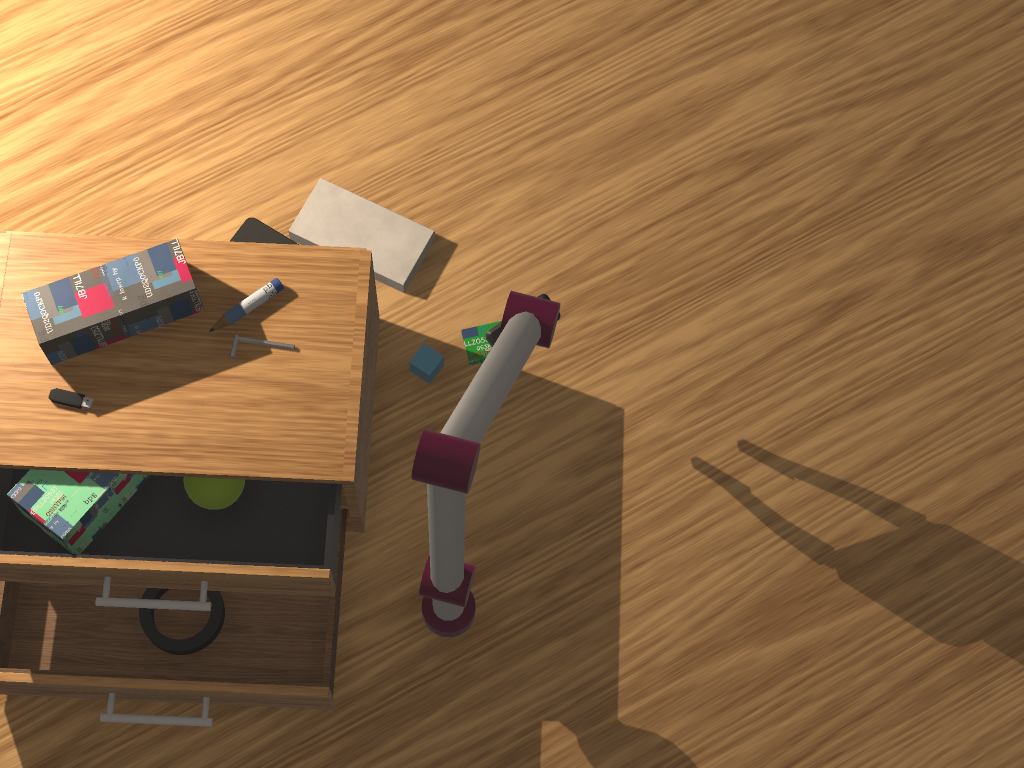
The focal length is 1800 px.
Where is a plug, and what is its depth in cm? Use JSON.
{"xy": [70, 398], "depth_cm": 217.5}
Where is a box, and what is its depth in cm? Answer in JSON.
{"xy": [112, 302], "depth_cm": 215.5}
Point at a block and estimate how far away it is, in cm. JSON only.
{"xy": [426, 363], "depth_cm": 241.5}
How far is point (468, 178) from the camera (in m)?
2.551
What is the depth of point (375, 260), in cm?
247.2
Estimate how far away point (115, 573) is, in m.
2.149
